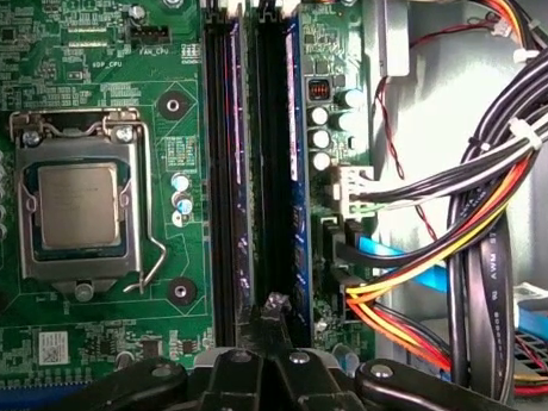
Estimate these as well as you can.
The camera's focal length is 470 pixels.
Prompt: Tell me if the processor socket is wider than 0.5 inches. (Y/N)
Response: Y

